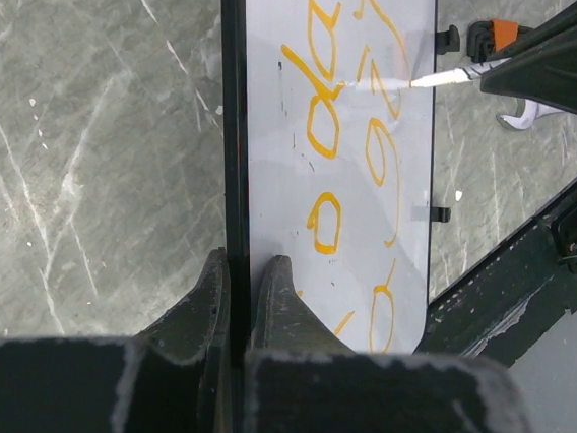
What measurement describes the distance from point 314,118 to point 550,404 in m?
0.512

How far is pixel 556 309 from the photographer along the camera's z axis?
493 mm

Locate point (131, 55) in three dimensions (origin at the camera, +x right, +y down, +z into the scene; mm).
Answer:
(-110, -113, 301)

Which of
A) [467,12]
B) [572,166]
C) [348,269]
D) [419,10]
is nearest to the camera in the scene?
[348,269]

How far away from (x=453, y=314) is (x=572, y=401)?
0.739 feet

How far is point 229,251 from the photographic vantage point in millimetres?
129

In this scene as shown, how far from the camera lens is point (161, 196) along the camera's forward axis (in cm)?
31.9

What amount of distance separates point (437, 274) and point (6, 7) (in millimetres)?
407

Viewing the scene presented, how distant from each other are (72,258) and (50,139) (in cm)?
8.3

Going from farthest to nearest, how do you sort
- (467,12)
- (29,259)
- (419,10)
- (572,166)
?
(572,166) > (467,12) > (419,10) > (29,259)

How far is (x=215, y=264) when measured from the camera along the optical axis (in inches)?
4.93

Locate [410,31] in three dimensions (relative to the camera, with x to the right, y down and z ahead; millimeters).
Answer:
(81, -122, 290)

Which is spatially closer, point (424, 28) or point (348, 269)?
point (348, 269)

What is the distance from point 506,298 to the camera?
1.516ft

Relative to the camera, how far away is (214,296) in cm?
10.3

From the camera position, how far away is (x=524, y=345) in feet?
1.567

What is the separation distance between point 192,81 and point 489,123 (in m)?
0.290

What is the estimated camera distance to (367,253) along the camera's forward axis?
231 mm

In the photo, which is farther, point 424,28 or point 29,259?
point 424,28

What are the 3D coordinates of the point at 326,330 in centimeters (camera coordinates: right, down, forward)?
(0.7, 2.2, 8.6)

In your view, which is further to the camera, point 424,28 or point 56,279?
point 424,28

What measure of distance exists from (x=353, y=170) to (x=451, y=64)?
10.36 inches

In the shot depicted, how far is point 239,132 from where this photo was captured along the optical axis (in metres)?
0.123
